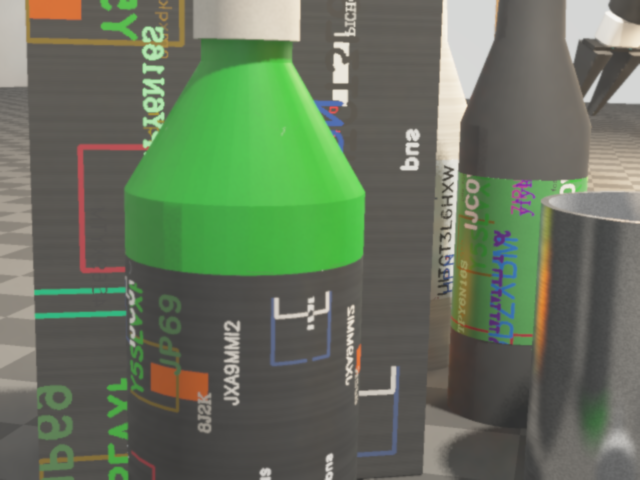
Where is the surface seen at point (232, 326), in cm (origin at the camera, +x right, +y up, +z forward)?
(-2.3, -2.3, 25.9)

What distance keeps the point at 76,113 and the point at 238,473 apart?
0.486ft

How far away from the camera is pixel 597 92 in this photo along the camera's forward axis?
1283mm

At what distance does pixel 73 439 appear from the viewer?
36.7cm

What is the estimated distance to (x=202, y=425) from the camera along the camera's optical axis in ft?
0.87

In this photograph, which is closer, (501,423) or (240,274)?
(240,274)

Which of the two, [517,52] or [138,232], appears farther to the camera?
[517,52]

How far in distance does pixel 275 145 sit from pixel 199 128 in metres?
0.02

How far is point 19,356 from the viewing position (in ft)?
1.79

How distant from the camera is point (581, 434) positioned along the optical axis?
0.35m

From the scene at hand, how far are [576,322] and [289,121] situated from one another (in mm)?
141

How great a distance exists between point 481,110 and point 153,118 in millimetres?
161

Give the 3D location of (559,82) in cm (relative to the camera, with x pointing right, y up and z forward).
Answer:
(10.6, 7.0, 43.5)

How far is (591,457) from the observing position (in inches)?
13.69

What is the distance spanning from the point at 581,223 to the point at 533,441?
0.296ft

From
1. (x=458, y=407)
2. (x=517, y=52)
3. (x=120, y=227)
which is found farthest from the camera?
(x=458, y=407)

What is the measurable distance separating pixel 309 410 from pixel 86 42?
0.516 ft

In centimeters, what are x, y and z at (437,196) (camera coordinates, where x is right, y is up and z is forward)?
(6.2, 2.3, 51.9)

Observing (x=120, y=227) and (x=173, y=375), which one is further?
(x=120, y=227)

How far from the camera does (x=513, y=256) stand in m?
0.44

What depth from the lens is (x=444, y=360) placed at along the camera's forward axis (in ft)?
1.77

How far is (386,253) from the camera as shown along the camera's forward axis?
14.94 inches

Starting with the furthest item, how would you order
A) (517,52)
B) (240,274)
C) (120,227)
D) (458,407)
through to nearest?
(458,407) > (517,52) > (120,227) > (240,274)
